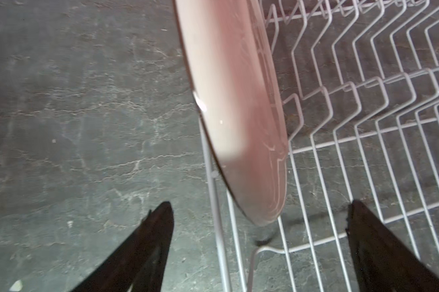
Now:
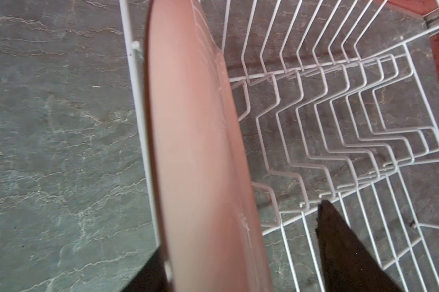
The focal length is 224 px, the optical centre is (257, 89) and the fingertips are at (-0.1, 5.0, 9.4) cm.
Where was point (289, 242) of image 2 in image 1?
[323, 168]
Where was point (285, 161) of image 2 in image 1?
[317, 87]
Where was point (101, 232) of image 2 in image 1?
[168, 135]
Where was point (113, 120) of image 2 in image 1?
[175, 55]
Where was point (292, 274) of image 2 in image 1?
[324, 196]
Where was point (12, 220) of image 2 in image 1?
[114, 118]
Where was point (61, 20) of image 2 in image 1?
out of view
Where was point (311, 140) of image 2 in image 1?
[350, 80]
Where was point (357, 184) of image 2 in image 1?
[398, 120]
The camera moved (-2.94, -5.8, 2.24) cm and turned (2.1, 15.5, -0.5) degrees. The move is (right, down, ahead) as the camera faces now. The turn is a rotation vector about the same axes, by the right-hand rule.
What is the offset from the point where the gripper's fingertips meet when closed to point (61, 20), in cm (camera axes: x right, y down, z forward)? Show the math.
Match in image 1: out of view, so can't triangulate
Estimated depth ≈ 22.1 cm
Right of the camera ≈ -19.4 cm
Down from the camera ≈ -6.3 cm
Offset = (right, down, depth) - fingertips = (-19.4, -6.3, 22.1) - (-0.1, 5.0, 9.4) = (-19.3, -11.3, 12.7) cm
Would the fingertips close on that exact spot? no
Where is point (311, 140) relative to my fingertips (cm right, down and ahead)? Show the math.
Match in image 1: (350, 80)
Lens distortion: small, but non-square pixels can throw off triangulation
Estimated depth ≈ 28.3 cm
Right of the camera ≈ 6.9 cm
Down from the camera ≈ 6.1 cm
Offset = (right, down, depth) - fingertips = (6.9, 6.1, 28.3) - (-0.1, 5.0, 9.4) = (7.0, 1.1, 18.9) cm
Would the fingertips close on that exact spot? no
